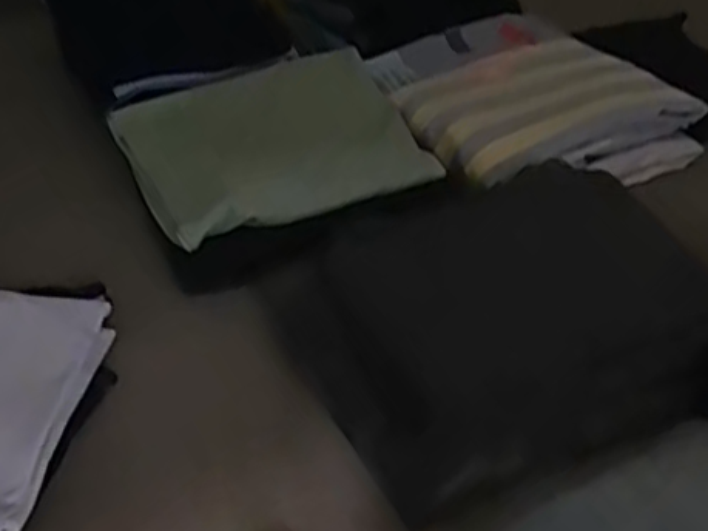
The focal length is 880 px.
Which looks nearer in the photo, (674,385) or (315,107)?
(674,385)

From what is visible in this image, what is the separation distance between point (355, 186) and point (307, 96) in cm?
12.9

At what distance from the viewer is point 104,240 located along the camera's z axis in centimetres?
108.3

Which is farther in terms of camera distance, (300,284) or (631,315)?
(300,284)

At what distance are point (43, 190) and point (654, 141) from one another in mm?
680

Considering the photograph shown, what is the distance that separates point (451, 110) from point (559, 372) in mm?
385

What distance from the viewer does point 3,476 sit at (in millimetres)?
545

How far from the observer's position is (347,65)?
2.928 feet

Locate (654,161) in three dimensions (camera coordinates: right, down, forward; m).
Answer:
(0.290, -0.100, 0.859)

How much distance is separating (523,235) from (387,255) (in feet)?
0.376

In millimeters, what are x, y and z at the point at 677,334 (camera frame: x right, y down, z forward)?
(221, 47, 610)

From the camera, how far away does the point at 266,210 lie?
2.407 feet

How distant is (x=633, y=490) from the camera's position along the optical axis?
518 mm

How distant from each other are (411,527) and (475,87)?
1.638 feet

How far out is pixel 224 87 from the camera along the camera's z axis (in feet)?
2.863

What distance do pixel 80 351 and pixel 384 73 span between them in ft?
1.544

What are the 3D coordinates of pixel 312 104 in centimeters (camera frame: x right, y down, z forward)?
(-3.9, -15.2, 83.0)

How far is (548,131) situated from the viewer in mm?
815

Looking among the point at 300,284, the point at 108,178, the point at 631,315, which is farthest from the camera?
the point at 108,178

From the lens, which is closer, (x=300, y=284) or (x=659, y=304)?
(x=659, y=304)

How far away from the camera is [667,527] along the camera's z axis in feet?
1.644

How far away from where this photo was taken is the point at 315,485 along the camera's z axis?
542 mm

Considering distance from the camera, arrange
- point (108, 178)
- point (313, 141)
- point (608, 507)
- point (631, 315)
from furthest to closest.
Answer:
point (108, 178) → point (313, 141) → point (631, 315) → point (608, 507)
